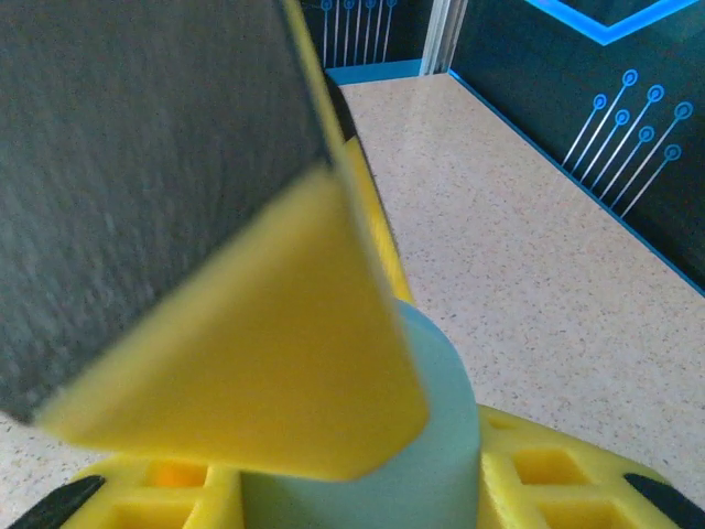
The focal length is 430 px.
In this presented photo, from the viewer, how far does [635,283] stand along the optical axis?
1.479ft

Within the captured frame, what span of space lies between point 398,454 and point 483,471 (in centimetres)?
1.3

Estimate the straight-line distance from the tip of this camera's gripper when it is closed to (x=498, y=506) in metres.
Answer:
0.04

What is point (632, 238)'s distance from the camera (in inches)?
19.58

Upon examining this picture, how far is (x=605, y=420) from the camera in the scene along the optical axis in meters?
0.35

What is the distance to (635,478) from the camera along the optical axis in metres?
0.06

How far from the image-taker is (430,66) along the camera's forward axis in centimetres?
77.3

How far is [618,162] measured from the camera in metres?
0.53

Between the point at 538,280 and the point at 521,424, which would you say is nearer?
the point at 521,424

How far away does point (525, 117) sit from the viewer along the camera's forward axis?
64.5 centimetres

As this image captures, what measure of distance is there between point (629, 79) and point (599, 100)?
4.2cm

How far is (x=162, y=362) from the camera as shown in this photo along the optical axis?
4.6 centimetres

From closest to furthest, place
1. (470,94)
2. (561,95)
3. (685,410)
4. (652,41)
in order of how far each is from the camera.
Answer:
(685,410) → (652,41) → (561,95) → (470,94)

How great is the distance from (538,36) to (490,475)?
67.8cm

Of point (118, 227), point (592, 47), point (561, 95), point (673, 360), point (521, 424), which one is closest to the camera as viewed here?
point (118, 227)

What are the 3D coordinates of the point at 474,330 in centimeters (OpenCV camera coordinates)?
(10.9, 5.6, 39.3)

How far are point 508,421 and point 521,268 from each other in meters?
0.40

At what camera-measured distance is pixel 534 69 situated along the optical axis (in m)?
0.61

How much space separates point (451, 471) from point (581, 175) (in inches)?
24.15

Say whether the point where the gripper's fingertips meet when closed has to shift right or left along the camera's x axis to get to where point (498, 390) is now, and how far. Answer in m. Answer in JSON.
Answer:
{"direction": "right", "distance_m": 0.118}

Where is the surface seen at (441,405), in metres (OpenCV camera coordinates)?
(0.014, 0.022, 0.069)

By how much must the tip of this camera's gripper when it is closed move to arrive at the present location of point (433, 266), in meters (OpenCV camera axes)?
(0.079, -0.037, 0.346)

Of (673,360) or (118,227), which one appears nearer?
(118,227)

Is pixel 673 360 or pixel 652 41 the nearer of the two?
pixel 673 360

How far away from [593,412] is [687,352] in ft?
0.44

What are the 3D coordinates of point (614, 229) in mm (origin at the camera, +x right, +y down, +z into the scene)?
(307, -46, 504)

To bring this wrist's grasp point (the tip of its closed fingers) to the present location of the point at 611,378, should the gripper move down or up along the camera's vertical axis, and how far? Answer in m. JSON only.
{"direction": "down", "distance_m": 0.061}
